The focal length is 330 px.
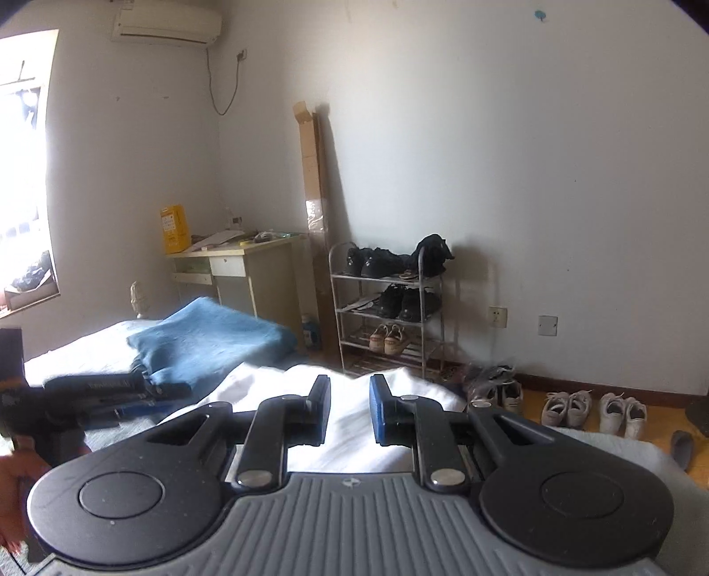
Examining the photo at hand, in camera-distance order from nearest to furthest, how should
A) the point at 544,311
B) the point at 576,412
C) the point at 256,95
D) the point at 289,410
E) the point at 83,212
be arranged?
the point at 289,410
the point at 576,412
the point at 544,311
the point at 83,212
the point at 256,95

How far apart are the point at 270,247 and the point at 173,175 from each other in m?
0.947

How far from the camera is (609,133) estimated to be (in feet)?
2.505

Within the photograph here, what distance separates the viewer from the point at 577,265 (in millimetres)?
979

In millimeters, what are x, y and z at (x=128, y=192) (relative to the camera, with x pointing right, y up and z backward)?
(-1260, 623, -1486)

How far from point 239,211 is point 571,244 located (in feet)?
5.723

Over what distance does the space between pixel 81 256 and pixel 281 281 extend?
3.780 ft

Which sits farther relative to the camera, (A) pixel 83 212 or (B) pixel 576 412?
(A) pixel 83 212

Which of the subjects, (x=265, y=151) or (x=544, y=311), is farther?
(x=265, y=151)

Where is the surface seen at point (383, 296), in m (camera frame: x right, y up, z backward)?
(0.135, 0.024, -1.339)

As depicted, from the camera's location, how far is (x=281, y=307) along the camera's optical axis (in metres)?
1.494

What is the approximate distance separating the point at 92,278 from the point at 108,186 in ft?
1.703

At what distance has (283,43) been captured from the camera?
4.524 ft

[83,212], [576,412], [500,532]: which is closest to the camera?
[500,532]

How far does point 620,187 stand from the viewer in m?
0.805

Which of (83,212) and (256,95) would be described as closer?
(83,212)

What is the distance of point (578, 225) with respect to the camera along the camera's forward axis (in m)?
0.939

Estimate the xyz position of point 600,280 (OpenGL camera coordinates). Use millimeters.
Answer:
(904, 81, -939)

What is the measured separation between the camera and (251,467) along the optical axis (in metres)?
0.058

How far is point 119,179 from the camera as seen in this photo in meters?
1.430

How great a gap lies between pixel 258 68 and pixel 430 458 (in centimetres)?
210.2

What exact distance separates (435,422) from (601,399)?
1.353 m

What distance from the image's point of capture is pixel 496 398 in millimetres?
1097
